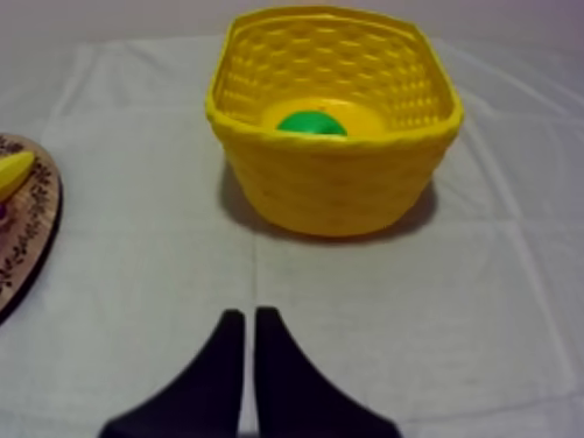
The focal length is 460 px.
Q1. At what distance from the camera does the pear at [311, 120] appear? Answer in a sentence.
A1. The pear at [311, 120] lies at roughly 356 mm from the camera.

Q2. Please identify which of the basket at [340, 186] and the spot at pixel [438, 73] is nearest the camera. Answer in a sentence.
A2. Out of the basket at [340, 186] and the spot at pixel [438, 73], closest to the camera is the basket at [340, 186].

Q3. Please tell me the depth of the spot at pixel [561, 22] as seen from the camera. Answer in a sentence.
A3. The camera is separated from the spot at pixel [561, 22] by 581 mm.

